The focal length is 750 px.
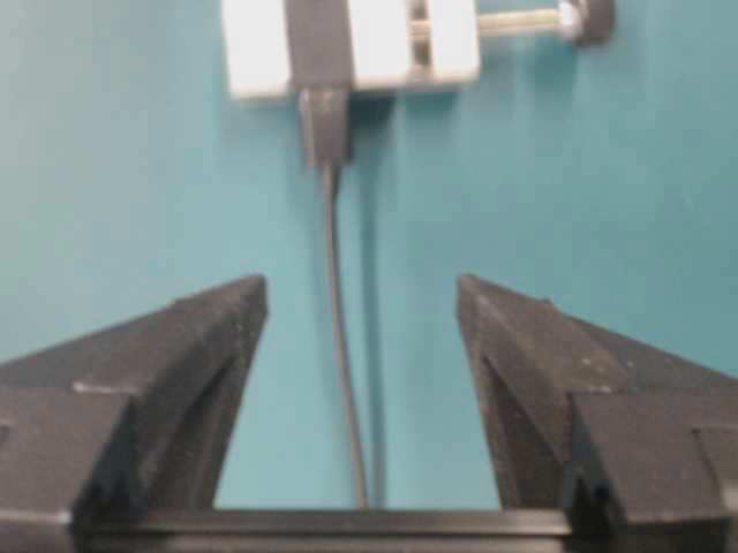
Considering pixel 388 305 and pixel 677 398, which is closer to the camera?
pixel 677 398

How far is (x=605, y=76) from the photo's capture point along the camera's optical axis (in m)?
0.21

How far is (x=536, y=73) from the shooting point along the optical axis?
208 mm

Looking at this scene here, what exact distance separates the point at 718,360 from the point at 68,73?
0.20 m

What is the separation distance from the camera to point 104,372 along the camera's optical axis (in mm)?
94

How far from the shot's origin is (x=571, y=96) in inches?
8.25

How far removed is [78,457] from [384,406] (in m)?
0.14

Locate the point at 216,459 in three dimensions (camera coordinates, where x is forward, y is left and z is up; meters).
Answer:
(0.124, 0.025, -0.028)

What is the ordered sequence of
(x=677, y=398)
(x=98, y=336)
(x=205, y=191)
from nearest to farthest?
(x=677, y=398)
(x=98, y=336)
(x=205, y=191)

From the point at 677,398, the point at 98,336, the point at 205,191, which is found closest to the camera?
the point at 677,398

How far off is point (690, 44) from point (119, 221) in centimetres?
16.6

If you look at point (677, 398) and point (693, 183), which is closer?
point (677, 398)

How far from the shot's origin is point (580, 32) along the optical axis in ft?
0.64

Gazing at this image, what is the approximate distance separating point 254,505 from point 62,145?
11.2 cm

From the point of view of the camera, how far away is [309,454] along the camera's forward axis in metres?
0.21

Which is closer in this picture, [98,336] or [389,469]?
[98,336]

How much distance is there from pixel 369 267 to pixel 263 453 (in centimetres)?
6.1

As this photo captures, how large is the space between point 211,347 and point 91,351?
0.064 ft

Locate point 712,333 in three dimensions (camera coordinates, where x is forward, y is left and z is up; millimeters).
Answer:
(218, -101, -13)

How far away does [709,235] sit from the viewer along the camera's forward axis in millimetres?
215

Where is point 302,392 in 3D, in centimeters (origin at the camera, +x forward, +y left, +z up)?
(21.2, 1.8, -3.0)

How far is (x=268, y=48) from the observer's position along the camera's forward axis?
0.18 m

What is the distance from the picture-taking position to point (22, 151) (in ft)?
0.66
